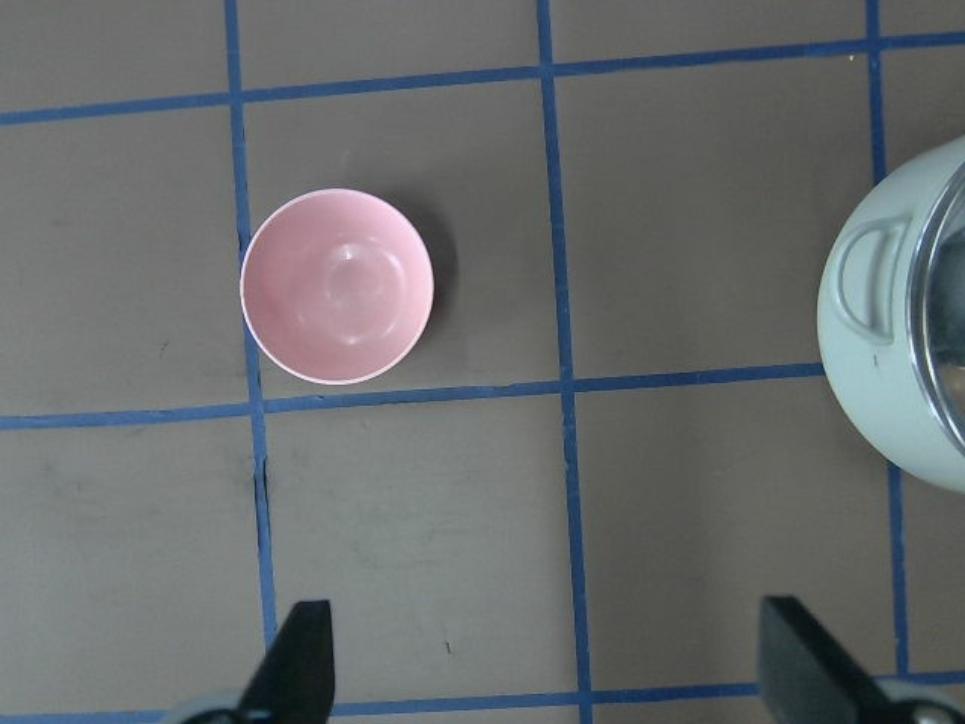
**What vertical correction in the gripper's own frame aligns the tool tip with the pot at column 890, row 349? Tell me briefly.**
Shift 0.040 meters up.

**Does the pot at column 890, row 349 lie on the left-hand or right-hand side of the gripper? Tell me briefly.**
Right, I think.

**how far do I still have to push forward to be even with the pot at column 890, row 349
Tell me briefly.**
About 0.253 meters along the axis.

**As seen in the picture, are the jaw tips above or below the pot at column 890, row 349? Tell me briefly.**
In the picture, the jaw tips are below the pot at column 890, row 349.

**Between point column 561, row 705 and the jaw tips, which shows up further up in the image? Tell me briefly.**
The jaw tips are further up in the image.

